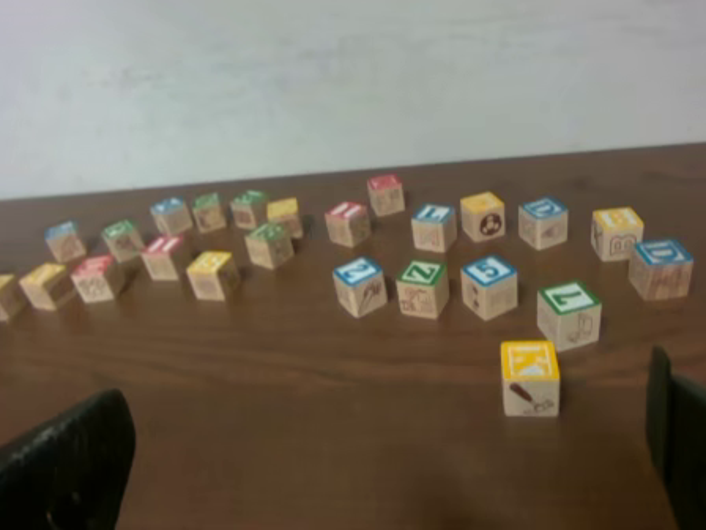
Looking at the gripper, is the lone yellow cube at (530,376) off to its left or its right? -> right
fingers to the green-topped cube at (569,313) how far -> about 0.253 meters
Along the tool's pointing axis, how far past the tip is the lone yellow cube at (530,376)? -> about 0.153 meters
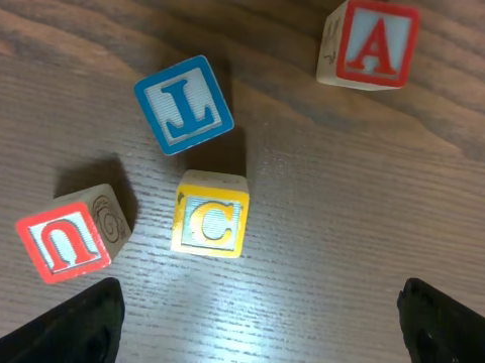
Looking at the gripper, is the block at (371,44) off to its left or its right? -> right
Along the tool's pointing axis, how far past the tip is the block at (371,44)? -> about 0.065 meters
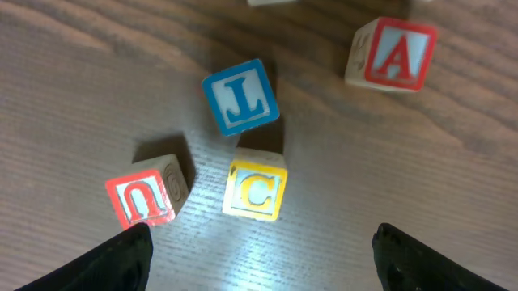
Looking at the gripper, is the block at (393,55) off to its left or its right? -> right
Along the tool's pointing axis, how far past the tip is the block at (393,55)? -> about 0.059 meters
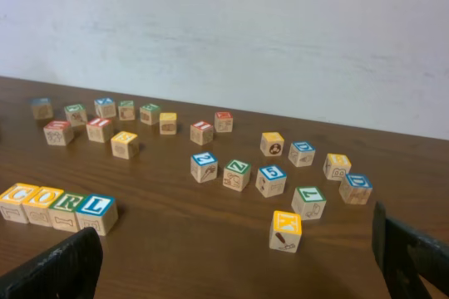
Looking at the gripper, is the lone yellow cube off to its left or its right? -> right
Along the tool's pointing axis, how far past the tip is the lone yellow cube? -> about 0.153 meters
